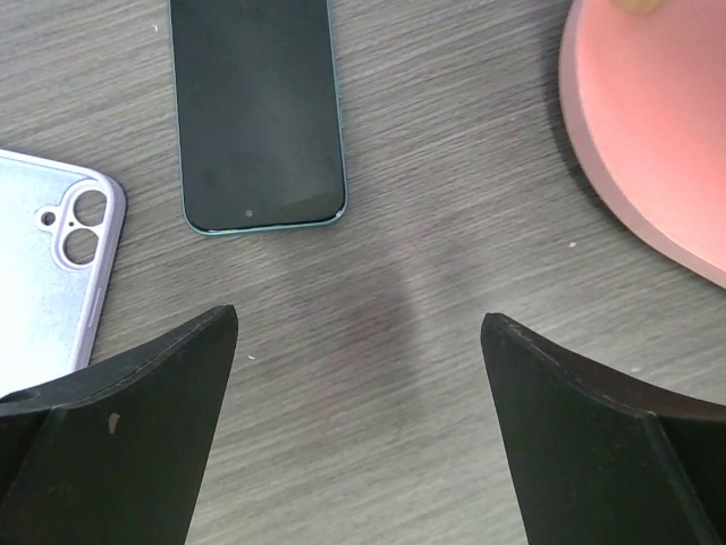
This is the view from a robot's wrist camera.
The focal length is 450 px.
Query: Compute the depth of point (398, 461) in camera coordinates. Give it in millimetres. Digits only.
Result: 196
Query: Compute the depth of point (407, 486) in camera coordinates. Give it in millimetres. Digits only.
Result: 195
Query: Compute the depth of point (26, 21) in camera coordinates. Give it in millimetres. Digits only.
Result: 200
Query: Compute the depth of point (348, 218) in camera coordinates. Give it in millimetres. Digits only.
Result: 201
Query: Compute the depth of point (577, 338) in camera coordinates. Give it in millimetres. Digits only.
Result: 201
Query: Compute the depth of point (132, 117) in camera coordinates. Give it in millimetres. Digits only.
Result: 200
